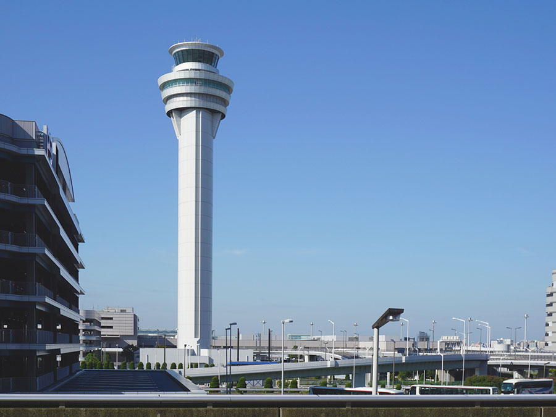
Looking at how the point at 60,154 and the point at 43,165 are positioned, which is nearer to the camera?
the point at 43,165

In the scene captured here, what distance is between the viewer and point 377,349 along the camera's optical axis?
21.2 metres

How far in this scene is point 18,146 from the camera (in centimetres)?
4638

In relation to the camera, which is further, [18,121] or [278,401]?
[18,121]

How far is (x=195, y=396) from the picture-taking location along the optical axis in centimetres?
1467

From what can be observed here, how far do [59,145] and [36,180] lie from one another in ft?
55.7

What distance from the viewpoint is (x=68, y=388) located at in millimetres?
50906

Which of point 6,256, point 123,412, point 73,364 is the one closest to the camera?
point 123,412

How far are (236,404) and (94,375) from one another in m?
60.4

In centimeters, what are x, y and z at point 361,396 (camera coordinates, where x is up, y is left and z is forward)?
(-429, -191, 1496)

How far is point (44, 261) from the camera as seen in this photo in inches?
2050

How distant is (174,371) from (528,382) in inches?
1642

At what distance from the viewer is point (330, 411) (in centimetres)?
1486

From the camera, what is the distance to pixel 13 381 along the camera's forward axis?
4494cm

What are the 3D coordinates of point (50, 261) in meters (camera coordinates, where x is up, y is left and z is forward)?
(-4.14, 17.90, 51.78)

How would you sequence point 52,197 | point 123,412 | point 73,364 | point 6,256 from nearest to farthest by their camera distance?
point 123,412 < point 6,256 < point 52,197 < point 73,364

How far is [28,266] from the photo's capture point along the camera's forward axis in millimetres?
47688

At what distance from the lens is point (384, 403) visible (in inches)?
591

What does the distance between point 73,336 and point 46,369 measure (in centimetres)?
1768

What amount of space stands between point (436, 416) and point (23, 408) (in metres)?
9.18

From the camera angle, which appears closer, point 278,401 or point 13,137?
point 278,401

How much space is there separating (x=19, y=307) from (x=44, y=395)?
34.7 metres

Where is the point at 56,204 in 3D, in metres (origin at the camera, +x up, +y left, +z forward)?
(0.35, 20.77, 61.59)
